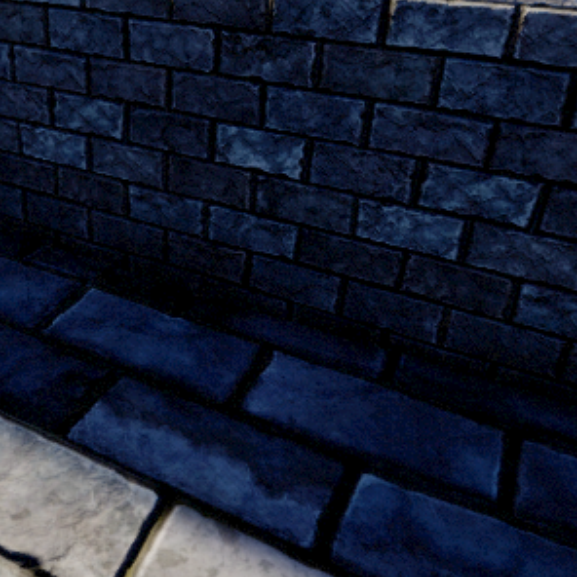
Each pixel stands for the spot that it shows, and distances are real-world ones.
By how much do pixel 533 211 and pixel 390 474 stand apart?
696mm

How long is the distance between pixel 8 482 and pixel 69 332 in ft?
1.67

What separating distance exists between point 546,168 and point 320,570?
994mm

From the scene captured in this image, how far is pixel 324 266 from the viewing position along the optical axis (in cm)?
185

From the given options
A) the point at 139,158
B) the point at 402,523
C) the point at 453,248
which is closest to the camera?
the point at 402,523

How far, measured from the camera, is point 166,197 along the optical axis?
1.91 meters

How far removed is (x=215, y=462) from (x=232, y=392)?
0.81 ft

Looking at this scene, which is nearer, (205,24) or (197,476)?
(197,476)

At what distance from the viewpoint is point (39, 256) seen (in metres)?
2.11

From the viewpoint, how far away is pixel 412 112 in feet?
5.09

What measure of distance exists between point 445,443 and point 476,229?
0.52 m

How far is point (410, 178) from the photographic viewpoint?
1.64 m

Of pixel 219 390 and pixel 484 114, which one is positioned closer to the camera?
pixel 484 114

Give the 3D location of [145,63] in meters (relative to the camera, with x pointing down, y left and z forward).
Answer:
(-0.65, 0.42, 1.70)

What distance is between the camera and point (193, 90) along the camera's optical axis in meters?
1.69

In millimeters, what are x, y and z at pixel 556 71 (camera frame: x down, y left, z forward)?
(-486, -580, 1416)

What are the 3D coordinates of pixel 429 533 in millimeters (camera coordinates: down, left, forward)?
(476, -269, 1447)

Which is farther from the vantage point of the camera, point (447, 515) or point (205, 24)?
point (205, 24)

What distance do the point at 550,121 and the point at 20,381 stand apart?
4.76ft

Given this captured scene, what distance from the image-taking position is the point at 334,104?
1.60 meters

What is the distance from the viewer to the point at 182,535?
135cm

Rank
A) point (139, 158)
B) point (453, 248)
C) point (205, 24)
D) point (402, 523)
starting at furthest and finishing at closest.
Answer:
1. point (139, 158)
2. point (453, 248)
3. point (205, 24)
4. point (402, 523)

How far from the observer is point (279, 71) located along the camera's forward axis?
1.59 metres
